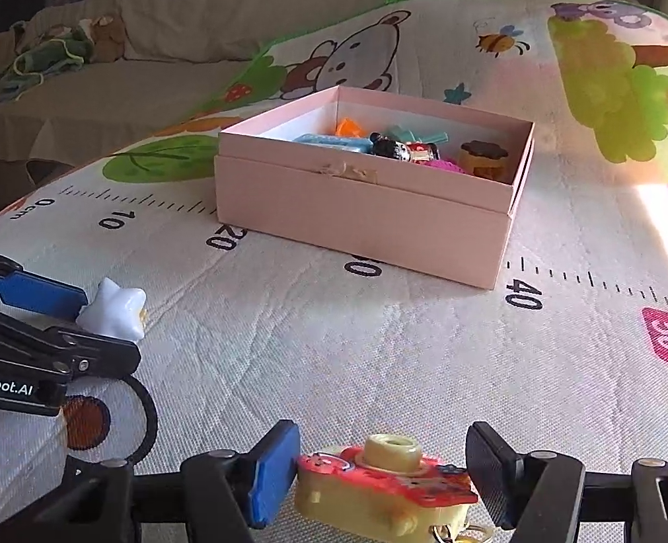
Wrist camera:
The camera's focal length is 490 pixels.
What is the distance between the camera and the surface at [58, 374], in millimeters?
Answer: I'd estimate 150 mm.
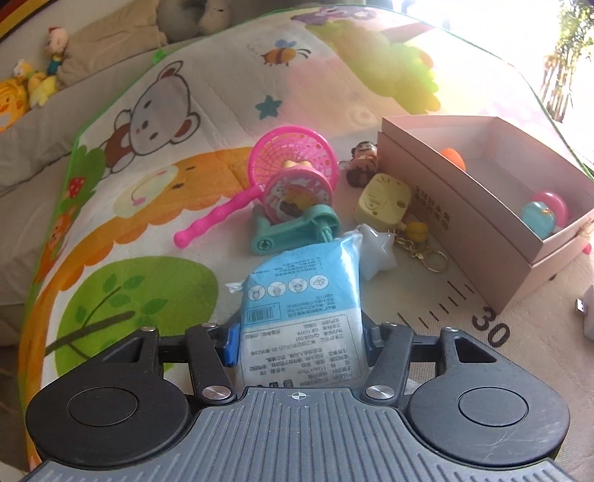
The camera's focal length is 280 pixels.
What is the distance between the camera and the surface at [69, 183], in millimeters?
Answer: I'd estimate 471 mm.
